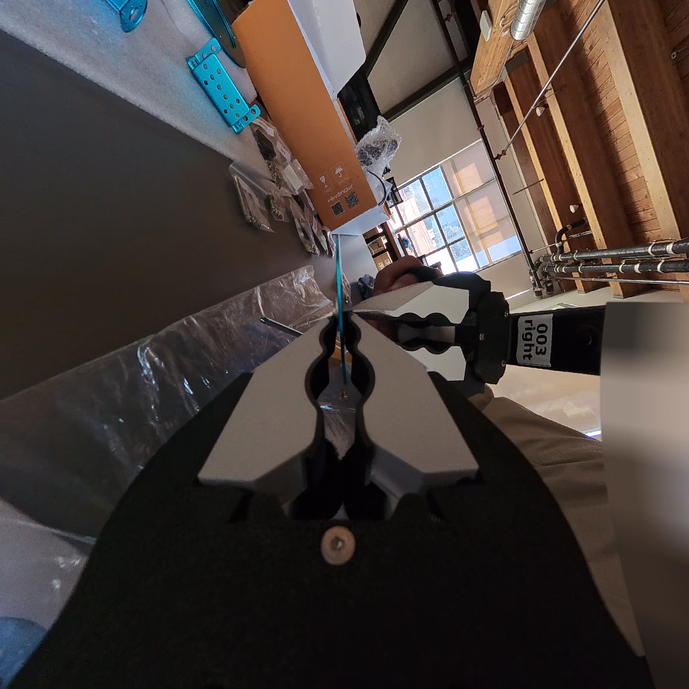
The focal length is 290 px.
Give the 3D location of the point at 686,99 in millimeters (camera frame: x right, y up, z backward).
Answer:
(3024, 2168, -2555)

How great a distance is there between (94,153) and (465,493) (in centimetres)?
19.4

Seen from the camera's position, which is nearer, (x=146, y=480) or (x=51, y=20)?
(x=146, y=480)

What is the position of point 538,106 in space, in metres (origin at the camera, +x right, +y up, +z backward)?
(2.908, 3.564, -4.334)

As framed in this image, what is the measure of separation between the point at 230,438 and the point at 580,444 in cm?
40.1

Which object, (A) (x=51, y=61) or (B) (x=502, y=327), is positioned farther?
(B) (x=502, y=327)

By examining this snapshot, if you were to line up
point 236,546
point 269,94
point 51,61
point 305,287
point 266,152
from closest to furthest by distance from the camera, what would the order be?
1. point 236,546
2. point 51,61
3. point 305,287
4. point 266,152
5. point 269,94

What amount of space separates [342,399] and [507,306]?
0.16 meters

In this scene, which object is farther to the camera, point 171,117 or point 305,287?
point 305,287

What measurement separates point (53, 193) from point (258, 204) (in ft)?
0.56

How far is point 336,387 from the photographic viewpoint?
0.27 metres

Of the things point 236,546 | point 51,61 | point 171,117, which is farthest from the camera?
point 171,117

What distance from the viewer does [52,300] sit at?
9.5 cm

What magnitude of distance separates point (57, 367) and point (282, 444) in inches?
3.09

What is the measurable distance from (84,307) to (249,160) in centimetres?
23.3

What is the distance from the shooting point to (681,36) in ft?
7.93

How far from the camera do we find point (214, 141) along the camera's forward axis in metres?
0.23

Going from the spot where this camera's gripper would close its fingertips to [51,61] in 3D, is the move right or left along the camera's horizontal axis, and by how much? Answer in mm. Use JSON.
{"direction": "left", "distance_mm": 130}

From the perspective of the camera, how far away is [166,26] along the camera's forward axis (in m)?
0.23

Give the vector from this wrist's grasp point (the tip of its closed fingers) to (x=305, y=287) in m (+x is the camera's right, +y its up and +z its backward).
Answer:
(-0.039, 0.043, -0.139)

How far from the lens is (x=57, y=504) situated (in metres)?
0.08

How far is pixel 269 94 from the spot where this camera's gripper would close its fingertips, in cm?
41.9

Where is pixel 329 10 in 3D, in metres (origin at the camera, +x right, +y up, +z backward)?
(-0.030, 0.690, -0.598)

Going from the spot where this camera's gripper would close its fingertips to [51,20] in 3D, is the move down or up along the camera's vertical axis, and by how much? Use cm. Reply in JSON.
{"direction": "up", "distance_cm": 13.3}

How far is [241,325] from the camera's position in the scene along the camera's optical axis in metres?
0.18

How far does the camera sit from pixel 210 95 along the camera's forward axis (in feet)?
0.80

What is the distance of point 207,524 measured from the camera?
0.184 feet
